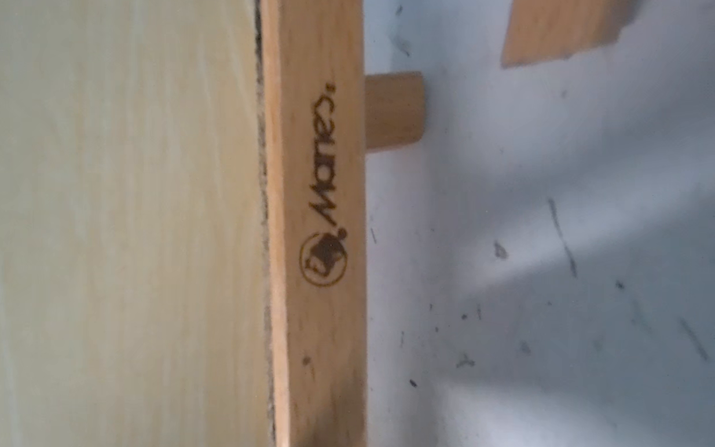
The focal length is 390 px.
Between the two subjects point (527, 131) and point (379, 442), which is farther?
point (379, 442)

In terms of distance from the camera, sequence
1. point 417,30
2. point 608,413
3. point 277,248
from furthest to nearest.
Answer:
point 417,30 > point 608,413 > point 277,248

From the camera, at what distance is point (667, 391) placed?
8.8 cm

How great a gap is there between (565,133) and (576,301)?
3.8cm

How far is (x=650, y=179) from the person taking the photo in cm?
9.2

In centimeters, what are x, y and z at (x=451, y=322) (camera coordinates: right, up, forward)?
(2.8, -2.9, 12.0)

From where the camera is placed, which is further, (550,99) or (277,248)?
(550,99)

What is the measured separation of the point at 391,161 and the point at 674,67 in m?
0.069

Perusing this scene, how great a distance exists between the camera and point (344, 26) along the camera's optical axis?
0.263 feet

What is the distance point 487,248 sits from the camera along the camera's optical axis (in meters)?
0.113

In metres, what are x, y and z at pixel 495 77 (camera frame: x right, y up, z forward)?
(0.035, 0.035, 0.113)

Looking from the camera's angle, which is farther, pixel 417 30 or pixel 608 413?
pixel 417 30

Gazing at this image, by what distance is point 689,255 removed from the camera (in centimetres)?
8.7

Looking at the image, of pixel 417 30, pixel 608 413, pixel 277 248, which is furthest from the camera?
pixel 417 30

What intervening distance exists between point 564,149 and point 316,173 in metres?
0.063

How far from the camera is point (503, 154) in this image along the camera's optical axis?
0.111 meters

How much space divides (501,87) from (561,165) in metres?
0.025

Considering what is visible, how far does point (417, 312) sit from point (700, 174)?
7.2 cm

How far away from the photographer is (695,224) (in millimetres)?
87

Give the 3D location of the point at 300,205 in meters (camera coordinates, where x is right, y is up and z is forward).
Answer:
(-0.011, 0.003, 0.075)

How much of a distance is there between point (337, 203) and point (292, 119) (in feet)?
0.056

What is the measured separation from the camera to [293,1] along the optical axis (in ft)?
0.249

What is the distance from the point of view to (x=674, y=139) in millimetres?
90
